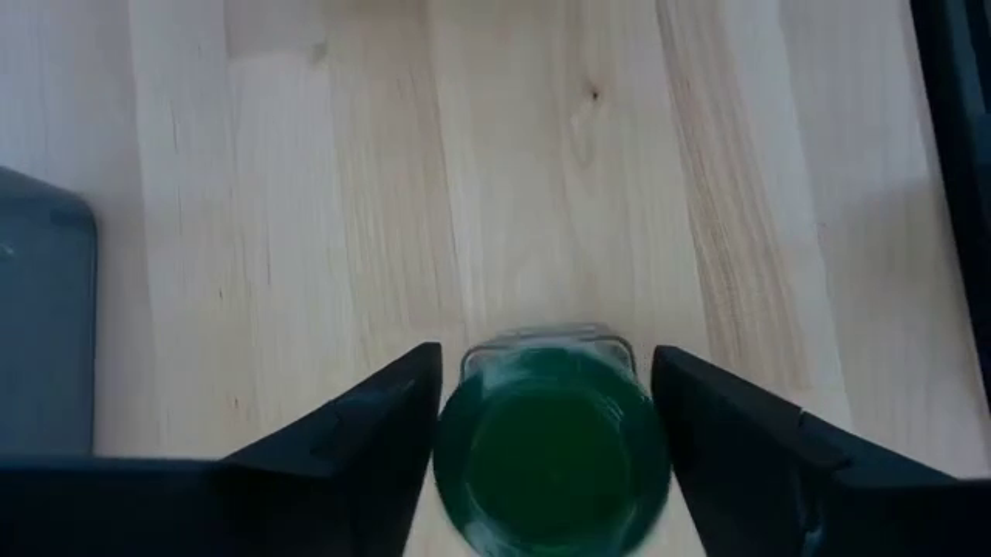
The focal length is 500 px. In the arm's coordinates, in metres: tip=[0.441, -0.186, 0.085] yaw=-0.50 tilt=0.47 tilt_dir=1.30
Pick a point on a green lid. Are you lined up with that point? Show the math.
Green lid: pixel (550, 451)
Where the gripper would land: (546, 371)
Offset right in the image ≈ 0.001 m
Offset up in the image ≈ -0.010 m
Image right, in the arm's axes = (cos(yaw), sin(yaw)) = (cos(-0.50), sin(-0.50)) = (0.878, -0.479)
Image up, in the arm's axes = (-sin(yaw), cos(yaw)) = (0.479, 0.878)
Move = offset right · image right + offset up · image up = 0.001 · (0.878, -0.479) + (-0.010) · (0.479, 0.878) = (-0.004, -0.009) m
Target = tip + move = (0.441, -0.186) + (-0.004, -0.009) = (0.437, -0.195) m
Length of the move = √((-0.004)² + (-0.009)²) = 0.010 m
Lined up (within 0.02 m)? 0.010 < 0.02, so yes
